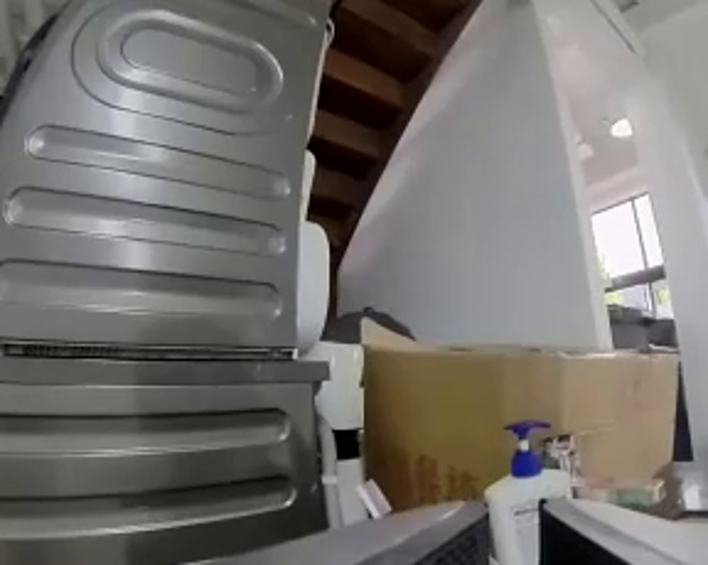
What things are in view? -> Grey ribbed metal panels, pump bottle, brown box, wooden stairs, white wall, window, ceiling light
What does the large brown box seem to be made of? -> Cardboard
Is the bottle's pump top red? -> No, the bottle's pump top is blue.
Please report the distance between the lens and the pump bottle @ (517,526). -> 27.6 cm
Estimate depth: pixel (515,74). -> 136.2 cm
